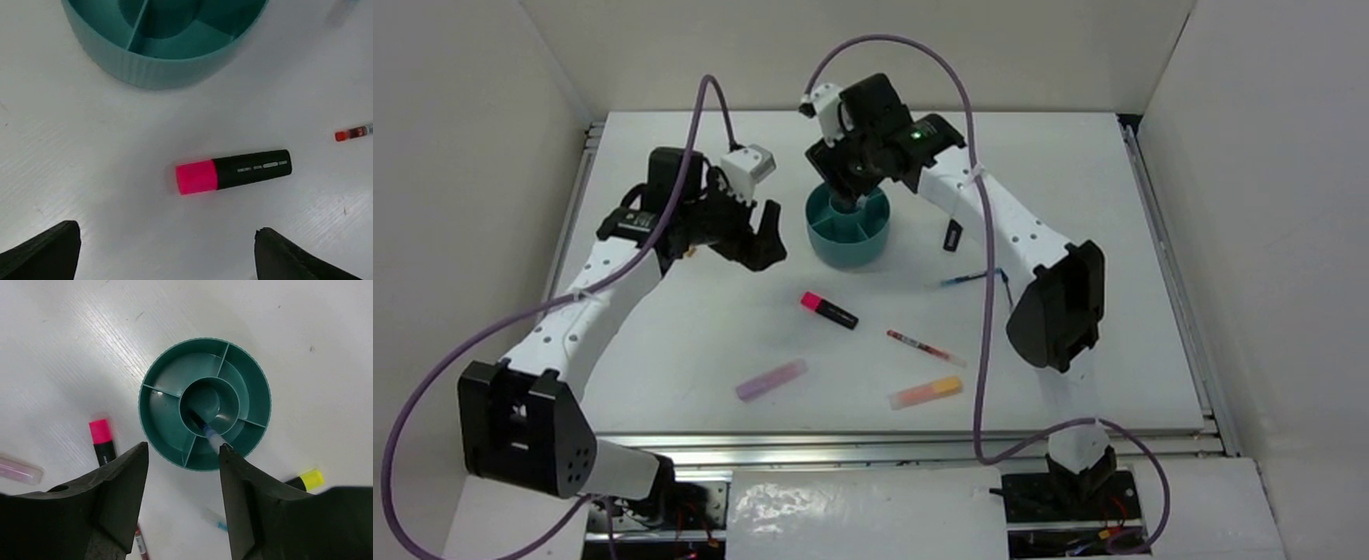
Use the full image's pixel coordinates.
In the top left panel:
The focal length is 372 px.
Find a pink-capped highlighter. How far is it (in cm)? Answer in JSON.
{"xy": [233, 170], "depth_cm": 32.3}
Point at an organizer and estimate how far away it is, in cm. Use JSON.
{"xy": [161, 66], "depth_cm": 24.4}
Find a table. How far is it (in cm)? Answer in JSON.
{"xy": [167, 236], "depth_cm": 32.9}
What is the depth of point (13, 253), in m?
0.108
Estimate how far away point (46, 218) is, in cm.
31.3
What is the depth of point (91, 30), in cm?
23.0
